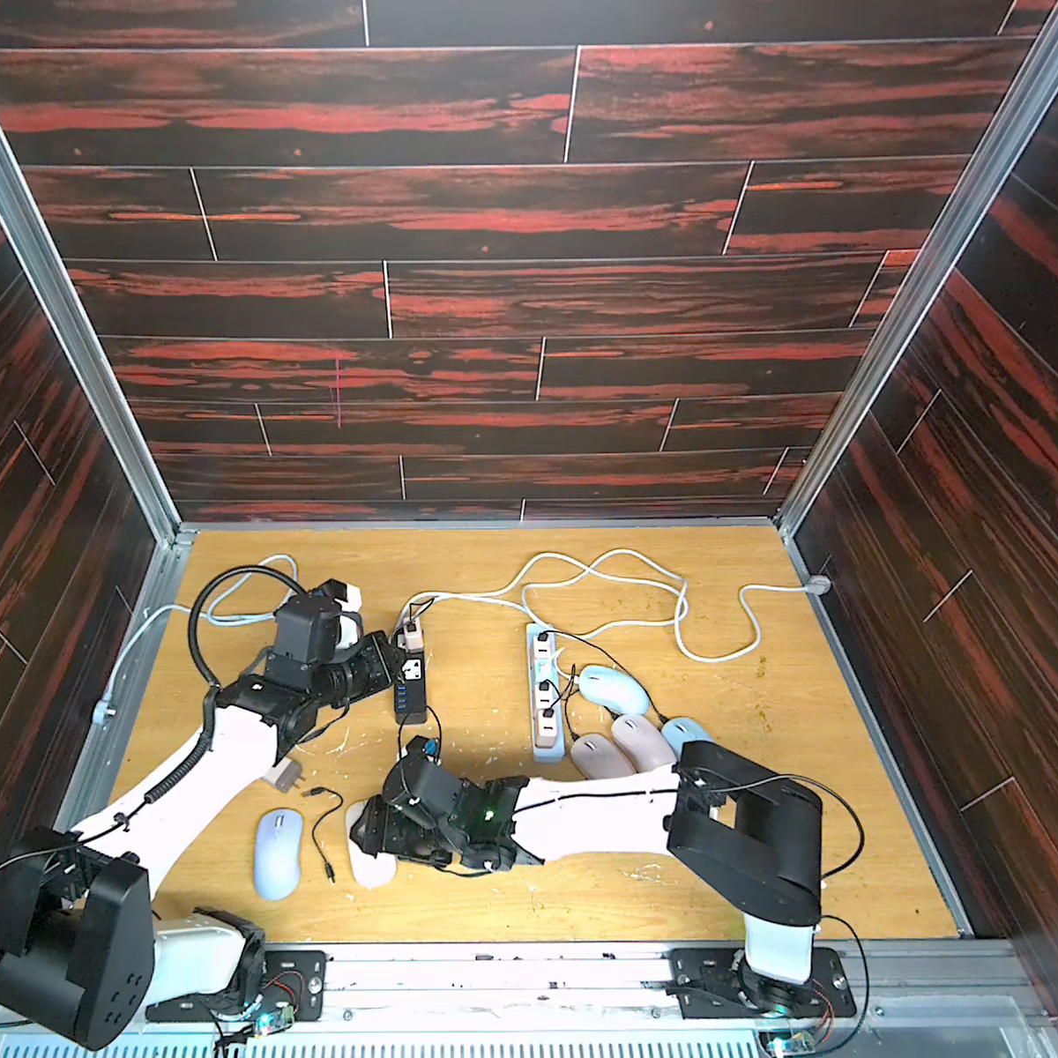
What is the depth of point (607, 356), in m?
0.963
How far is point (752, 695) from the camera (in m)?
0.997
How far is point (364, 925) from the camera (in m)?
0.801
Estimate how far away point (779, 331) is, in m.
0.952
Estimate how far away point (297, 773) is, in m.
0.913
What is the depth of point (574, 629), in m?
1.079
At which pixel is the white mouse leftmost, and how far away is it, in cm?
(279, 831), 83.8 cm
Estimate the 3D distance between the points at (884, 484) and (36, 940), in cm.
119.1
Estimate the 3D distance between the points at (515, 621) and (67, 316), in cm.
80.4
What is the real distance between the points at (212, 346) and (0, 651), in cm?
51.8
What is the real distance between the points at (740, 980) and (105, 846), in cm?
69.3
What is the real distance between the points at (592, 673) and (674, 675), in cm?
15.1
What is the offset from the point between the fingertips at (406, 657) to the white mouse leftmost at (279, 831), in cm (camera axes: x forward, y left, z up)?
-1.1, 16.5, -22.5
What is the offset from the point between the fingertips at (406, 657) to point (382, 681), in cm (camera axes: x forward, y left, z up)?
-10.5, 2.2, -1.6
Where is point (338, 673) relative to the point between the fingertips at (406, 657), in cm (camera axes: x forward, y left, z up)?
-13.6, 6.7, -0.3
